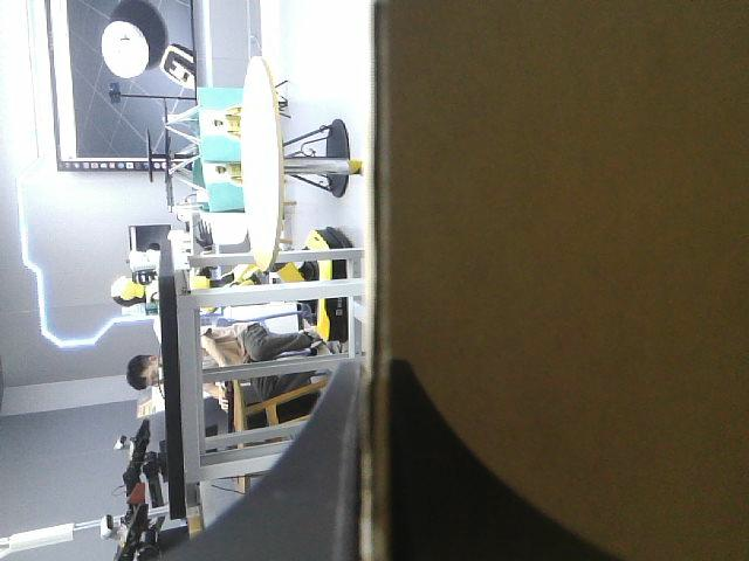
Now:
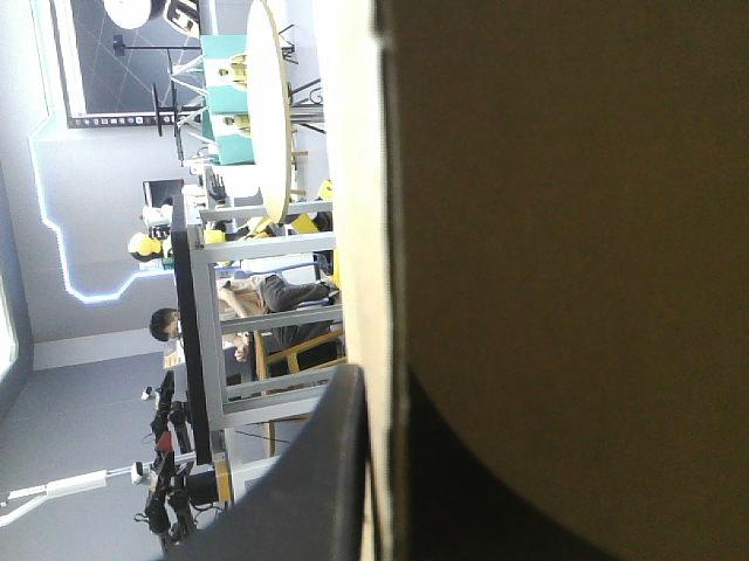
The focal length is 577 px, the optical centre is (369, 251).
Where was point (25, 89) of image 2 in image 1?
[17, 131]
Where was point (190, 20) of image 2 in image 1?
[186, 72]
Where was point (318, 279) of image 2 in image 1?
[302, 329]
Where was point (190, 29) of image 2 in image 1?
[185, 81]
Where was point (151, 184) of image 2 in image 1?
[137, 228]
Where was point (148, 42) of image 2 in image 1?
[143, 91]
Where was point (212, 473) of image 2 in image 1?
[185, 529]
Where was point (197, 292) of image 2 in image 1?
[181, 338]
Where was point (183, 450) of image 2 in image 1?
[154, 504]
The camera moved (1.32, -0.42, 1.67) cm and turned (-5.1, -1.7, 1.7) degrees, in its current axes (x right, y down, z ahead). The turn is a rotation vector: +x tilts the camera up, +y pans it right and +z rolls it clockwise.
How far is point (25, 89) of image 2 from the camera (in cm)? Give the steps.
Same point in image 1: (17, 131)
Lens distortion: small
With the camera's turn undone = (17, 131) rotated by (5.1, 1.7, -1.7) degrees = (29, 89)
Shift in x = 29 − 25 = 4 px, too small to triangulate
Depth by eye ≈ 394.7 cm
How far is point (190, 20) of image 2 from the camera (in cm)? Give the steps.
Same point in image 1: (186, 72)
Lens distortion: small
With the camera's turn undone = (186, 72) rotated by (5.1, 1.7, -1.7) degrees = (193, 21)
Shift in x = 193 − 190 = 3 px, too small to triangulate
Depth by eye ≈ 402.4 cm
